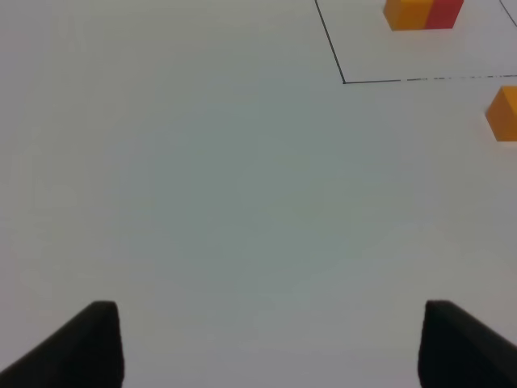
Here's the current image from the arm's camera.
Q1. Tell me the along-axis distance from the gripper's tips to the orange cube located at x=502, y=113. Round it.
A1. The fingertips would draw even with the orange cube located at x=502, y=113 after a forward move of 37cm.

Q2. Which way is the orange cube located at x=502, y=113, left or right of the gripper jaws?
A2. To line up with the orange cube located at x=502, y=113, the gripper must shift right.

